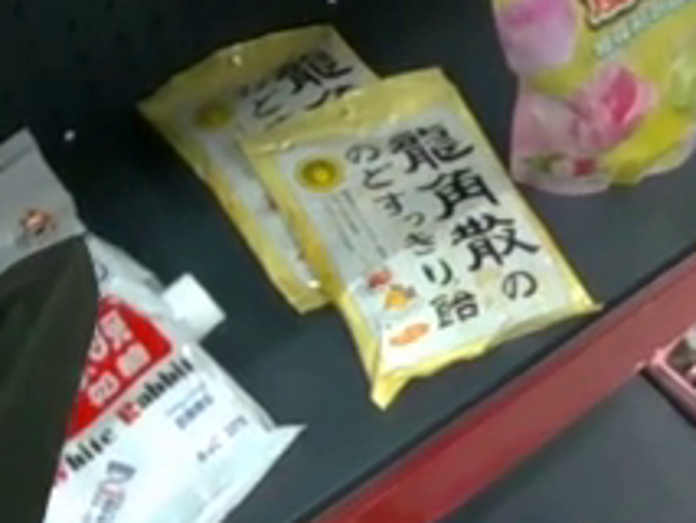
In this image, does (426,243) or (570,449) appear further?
(570,449)

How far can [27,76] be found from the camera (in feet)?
2.003

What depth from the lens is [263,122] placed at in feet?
2.079

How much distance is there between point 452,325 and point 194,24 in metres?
0.251

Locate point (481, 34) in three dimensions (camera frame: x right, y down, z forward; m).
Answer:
(0.087, -0.144, 0.691)

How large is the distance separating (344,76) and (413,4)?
0.088 meters

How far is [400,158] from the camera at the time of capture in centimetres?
60.8

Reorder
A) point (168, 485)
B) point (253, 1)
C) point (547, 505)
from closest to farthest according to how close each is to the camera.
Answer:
point (168, 485) < point (253, 1) < point (547, 505)

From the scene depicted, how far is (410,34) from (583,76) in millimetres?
167

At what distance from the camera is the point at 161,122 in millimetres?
652

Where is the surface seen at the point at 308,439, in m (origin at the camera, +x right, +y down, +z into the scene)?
(-0.019, 0.089, 0.531)

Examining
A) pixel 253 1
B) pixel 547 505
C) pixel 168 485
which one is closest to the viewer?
pixel 168 485

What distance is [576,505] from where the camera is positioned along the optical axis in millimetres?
923

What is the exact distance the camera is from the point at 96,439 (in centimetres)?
50.4

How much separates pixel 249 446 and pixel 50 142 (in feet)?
0.786

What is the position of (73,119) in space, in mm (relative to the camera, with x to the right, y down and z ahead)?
(-159, -82, 648)

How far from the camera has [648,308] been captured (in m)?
0.593

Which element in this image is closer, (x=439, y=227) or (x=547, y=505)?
(x=439, y=227)

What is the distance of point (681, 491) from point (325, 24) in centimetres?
52.4

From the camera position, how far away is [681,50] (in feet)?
1.885

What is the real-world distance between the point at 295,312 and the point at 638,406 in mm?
504

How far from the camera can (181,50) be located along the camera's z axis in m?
0.664

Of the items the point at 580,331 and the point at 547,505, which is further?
the point at 547,505
